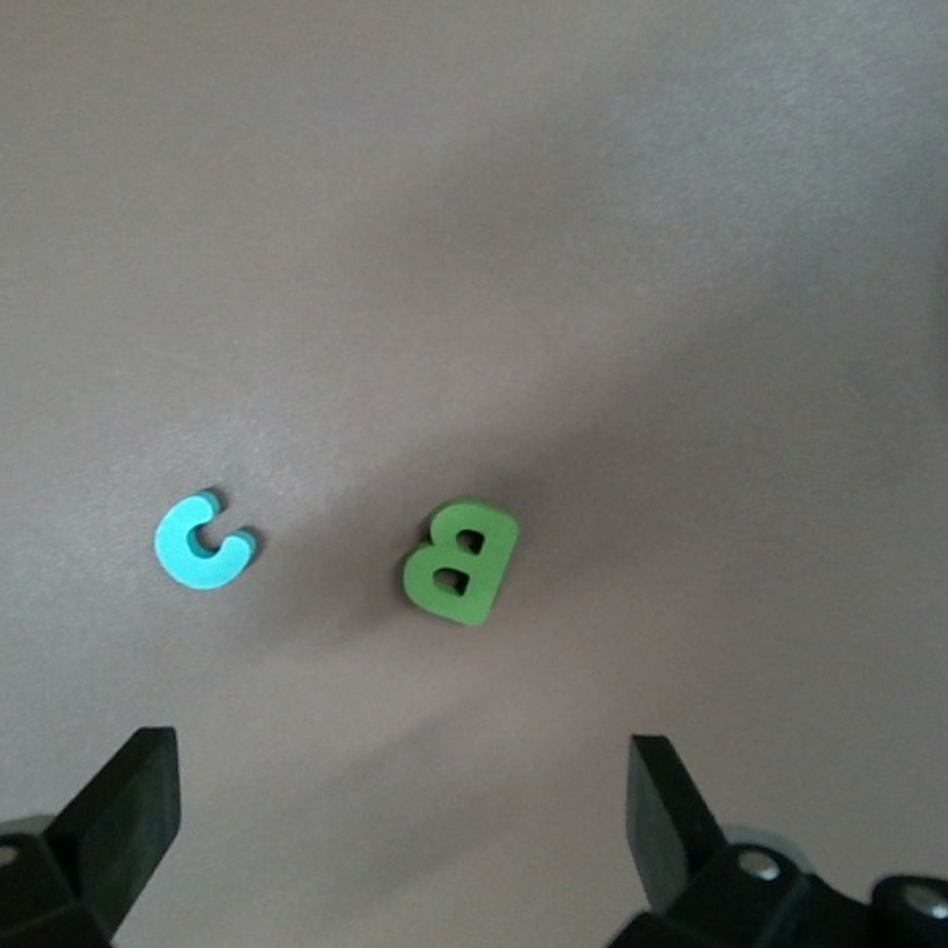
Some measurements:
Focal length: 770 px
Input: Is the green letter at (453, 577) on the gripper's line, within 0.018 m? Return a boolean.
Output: false
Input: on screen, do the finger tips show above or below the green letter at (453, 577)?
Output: below
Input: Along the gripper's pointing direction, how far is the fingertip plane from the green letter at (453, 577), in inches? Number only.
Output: 2
